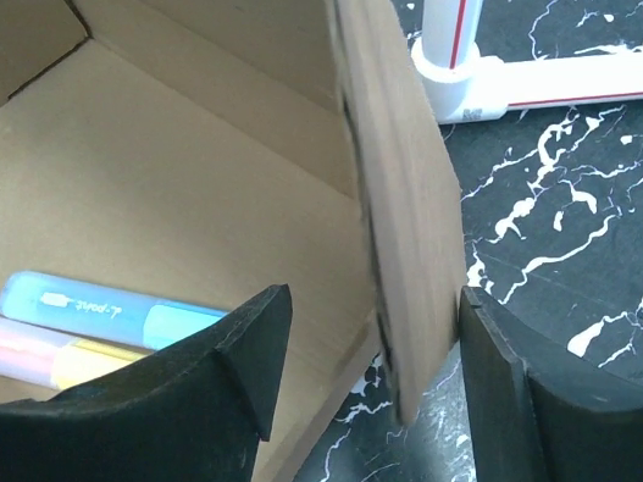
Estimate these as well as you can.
1. State the lateral offset of the brown corrugated cardboard box near column 159, row 128 with respect to the gripper tips. (Unit: cm) Roughly is fine. Format: JSON Count right as positive.
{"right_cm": -12}
2. Ignoring left-right and up-down, how far ahead of the fingers along the gripper's pointing direction is the brown corrugated cardboard box near column 159, row 128 in cm? Roughly is fine. Format: JSON
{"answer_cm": 16}
3. If you want to line up with the pale blue highlighter near column 68, row 305, is it a left or a right move? Format: JSON
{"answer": "left"}
4. Does the TCP fall short of the pale blue highlighter near column 68, row 305 after 2.1 cm along its heading? Format: JSON
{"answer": true}
